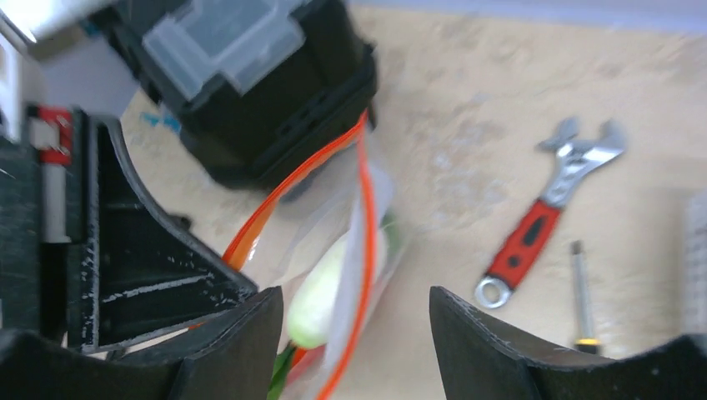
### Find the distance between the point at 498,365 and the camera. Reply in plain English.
About 7.5 centimeters from the camera.

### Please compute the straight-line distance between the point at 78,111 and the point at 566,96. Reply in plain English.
48.8 centimeters

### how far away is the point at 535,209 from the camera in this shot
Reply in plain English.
About 39.3 centimeters.

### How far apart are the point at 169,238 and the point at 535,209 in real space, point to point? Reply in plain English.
roughly 35.9 centimeters

